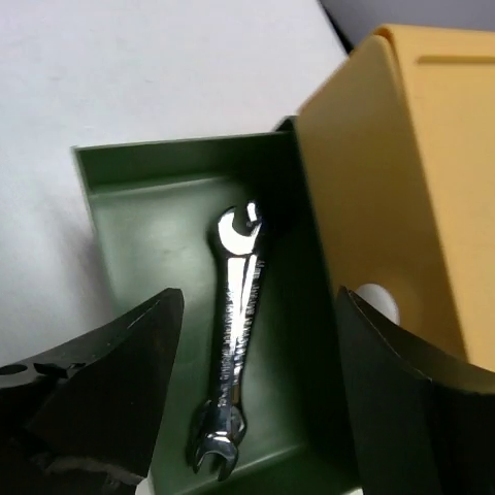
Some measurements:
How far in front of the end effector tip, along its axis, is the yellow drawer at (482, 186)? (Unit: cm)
2.1 centimeters from the fingertips.

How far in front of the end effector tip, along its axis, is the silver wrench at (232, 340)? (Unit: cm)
2.6 centimeters from the fingertips.

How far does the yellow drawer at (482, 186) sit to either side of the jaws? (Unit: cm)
7.5 centimeters right or so.

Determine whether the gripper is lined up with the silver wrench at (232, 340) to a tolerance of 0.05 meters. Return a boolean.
False

